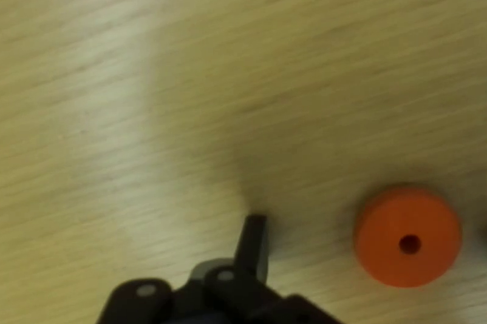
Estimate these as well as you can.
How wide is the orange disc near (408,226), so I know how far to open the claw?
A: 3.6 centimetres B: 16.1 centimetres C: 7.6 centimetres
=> A
